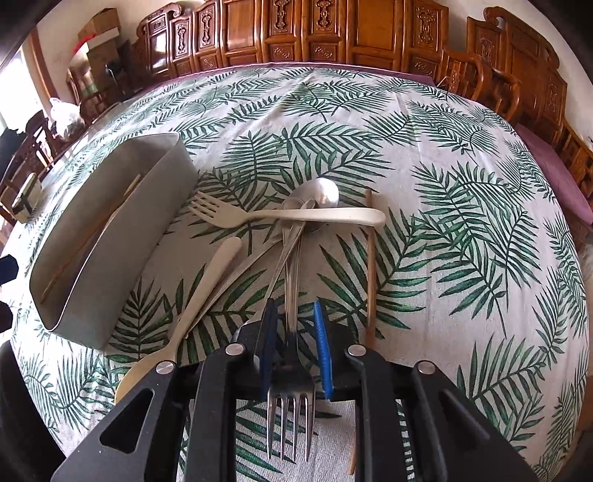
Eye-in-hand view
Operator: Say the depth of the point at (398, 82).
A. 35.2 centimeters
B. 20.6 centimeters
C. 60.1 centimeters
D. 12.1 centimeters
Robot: A
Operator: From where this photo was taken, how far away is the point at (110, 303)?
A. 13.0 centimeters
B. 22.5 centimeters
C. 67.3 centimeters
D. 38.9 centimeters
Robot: A
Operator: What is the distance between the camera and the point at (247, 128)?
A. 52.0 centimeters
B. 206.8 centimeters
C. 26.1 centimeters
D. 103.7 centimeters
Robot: C
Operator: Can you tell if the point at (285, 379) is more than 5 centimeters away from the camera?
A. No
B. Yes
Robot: B
